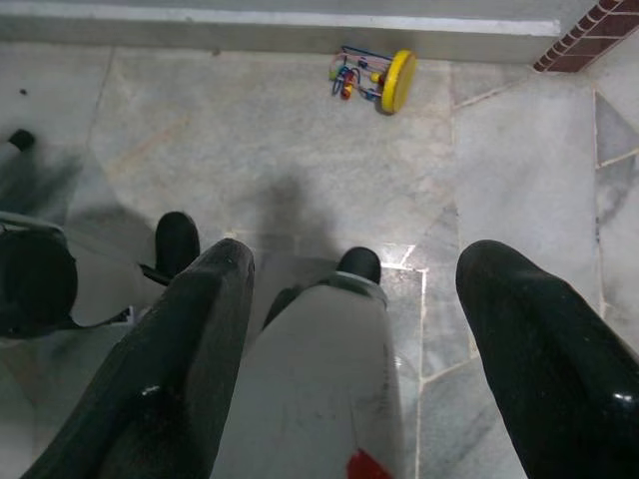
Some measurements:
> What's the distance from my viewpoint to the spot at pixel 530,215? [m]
0.625 m or so.
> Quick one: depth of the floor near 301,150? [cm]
The depth is 65.8 cm.
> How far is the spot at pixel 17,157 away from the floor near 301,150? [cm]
Approximately 48.5 cm.
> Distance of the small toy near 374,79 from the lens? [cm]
It's about 63.2 cm away.
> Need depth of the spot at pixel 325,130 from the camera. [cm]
65.4 cm from the camera.
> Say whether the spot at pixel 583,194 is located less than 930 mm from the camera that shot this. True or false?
true
